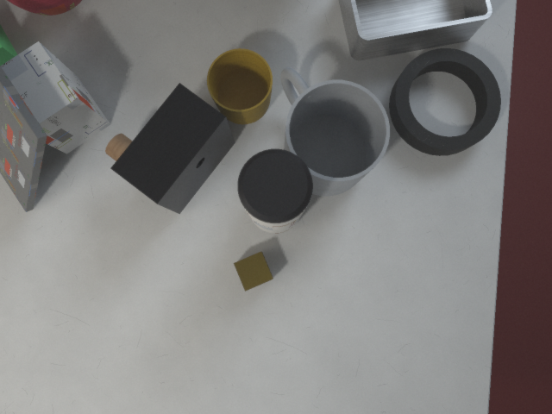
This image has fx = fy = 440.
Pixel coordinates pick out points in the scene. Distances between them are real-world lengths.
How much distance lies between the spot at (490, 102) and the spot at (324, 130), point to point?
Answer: approximately 16.1 cm
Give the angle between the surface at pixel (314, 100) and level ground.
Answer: approximately 90 degrees
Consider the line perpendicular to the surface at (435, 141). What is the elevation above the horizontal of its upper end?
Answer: approximately 90 degrees
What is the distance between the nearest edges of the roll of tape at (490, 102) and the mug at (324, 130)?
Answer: approximately 3.3 cm
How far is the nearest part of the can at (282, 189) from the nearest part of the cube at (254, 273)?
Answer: approximately 1.9 cm
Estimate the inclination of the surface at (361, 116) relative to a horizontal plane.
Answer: approximately 90 degrees
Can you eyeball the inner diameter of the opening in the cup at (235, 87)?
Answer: approximately 5.7 cm
